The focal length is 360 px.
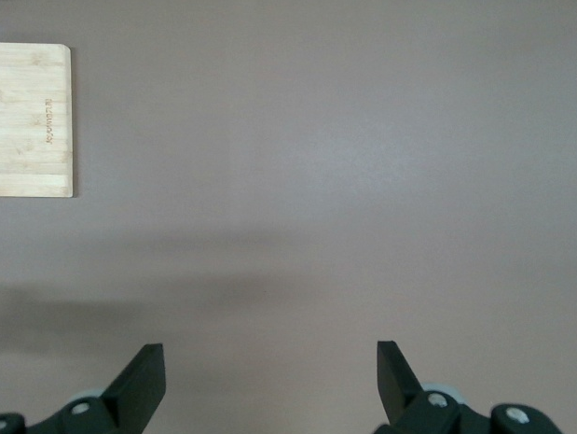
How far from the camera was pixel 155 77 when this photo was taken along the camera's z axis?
57.7 cm

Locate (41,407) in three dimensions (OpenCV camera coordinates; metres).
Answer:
(-0.421, 0.324, 0.619)

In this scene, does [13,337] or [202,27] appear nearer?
[202,27]

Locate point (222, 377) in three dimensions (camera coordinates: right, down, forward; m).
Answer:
(-0.111, 0.270, 0.608)

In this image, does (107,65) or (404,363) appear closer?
(404,363)

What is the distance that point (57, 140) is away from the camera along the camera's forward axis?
0.57 m

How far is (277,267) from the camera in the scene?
1.945 ft

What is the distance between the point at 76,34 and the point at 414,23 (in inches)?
21.12

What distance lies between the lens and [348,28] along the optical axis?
564 mm

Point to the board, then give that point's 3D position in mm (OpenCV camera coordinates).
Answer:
(32, 122), at (-403, -148, 569)

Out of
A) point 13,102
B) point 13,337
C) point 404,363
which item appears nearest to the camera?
point 404,363

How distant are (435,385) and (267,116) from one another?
52.7 cm

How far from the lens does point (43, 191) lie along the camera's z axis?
0.58m

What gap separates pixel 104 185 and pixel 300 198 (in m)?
0.32

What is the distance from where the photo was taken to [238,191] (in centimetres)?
58.6

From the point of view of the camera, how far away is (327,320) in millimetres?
597

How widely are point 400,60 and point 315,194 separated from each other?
25.2 cm

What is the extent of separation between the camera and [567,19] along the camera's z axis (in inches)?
21.81
